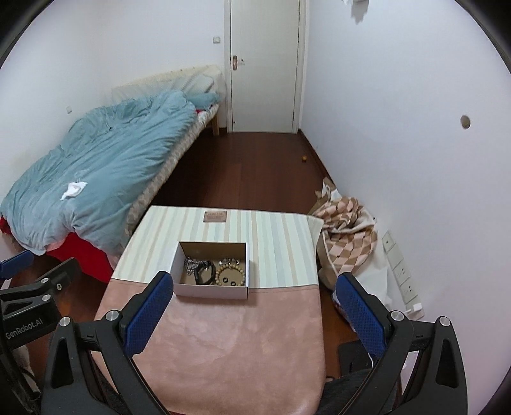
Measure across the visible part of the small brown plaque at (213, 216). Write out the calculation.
True size: about 7.5 cm
Edges: (204, 216), (226, 216)
Size in pixels = 226 - 204 = 22 px
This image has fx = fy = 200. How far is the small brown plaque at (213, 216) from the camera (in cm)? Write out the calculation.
Distance from the camera = focal length * true size / size in pixels = 200 * 7.5 / 22 = 68.2 cm
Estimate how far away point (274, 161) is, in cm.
184.7
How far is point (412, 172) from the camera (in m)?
0.586
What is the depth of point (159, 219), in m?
0.625
